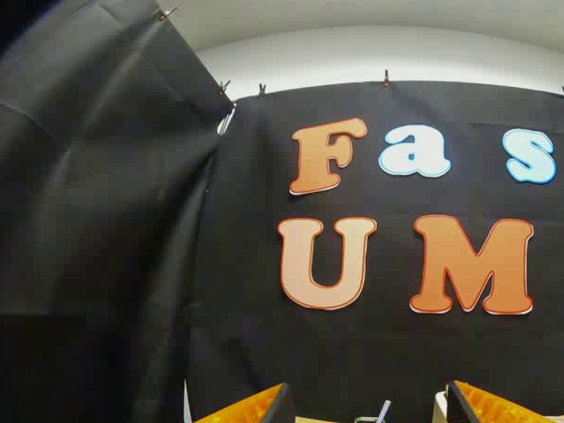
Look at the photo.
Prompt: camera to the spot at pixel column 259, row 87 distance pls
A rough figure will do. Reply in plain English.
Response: Looks like 1416 mm.

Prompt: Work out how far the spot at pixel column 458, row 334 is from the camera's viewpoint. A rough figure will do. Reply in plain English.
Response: Estimated at 624 mm.

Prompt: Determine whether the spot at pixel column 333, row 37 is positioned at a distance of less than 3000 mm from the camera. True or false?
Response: true

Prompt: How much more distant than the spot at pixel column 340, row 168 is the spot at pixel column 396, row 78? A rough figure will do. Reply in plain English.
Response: About 223 mm.

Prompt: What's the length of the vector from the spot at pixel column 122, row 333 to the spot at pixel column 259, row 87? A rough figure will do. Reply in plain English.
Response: Estimated: 1303 mm.

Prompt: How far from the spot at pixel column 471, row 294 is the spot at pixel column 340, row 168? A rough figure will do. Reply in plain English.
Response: I'd say 593 mm.

